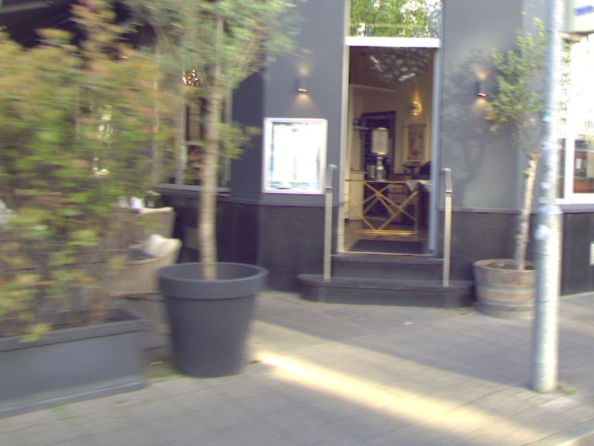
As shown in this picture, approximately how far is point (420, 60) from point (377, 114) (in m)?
4.15

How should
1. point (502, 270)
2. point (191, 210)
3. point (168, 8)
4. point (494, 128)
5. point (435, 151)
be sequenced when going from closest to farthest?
1. point (168, 8)
2. point (502, 270)
3. point (494, 128)
4. point (435, 151)
5. point (191, 210)

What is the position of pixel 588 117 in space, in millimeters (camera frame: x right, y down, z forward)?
(4384, -1513, 9508)

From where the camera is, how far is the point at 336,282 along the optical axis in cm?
689

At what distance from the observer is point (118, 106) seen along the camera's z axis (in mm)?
4337

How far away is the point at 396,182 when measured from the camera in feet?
40.5

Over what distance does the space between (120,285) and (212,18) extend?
2093 mm

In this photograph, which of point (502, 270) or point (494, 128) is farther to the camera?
point (494, 128)

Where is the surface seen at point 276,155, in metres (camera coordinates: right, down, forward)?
(-0.21, -0.73, 7.36)

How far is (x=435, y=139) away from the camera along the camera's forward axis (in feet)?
24.1

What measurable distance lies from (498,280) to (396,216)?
6.04 metres

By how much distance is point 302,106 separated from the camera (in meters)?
7.18

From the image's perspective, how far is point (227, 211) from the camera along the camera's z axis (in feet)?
26.6

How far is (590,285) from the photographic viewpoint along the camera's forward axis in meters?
7.82

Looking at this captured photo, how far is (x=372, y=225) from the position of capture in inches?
449

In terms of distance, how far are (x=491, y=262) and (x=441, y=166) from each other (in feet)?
3.67

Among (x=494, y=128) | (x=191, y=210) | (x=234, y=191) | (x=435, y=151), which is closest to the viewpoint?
(x=494, y=128)

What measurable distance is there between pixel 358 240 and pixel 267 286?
1.83 m

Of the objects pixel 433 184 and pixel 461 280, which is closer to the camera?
pixel 461 280

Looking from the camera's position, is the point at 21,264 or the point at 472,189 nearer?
the point at 21,264

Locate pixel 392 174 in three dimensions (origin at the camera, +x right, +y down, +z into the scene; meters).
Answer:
(1.81, -0.88, 12.36)

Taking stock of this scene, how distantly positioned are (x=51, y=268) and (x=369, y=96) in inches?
407

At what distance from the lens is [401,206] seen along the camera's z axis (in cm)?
1213
